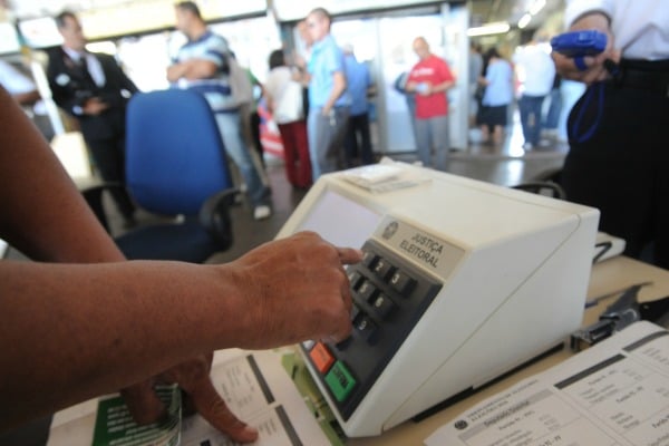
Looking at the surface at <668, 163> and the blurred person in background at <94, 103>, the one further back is the blurred person in background at <94, 103>.
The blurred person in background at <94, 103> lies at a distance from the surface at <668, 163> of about 279.4 centimetres.
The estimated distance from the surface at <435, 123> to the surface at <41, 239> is 344.1 centimetres.
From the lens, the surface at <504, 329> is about 55.7 centimetres away.
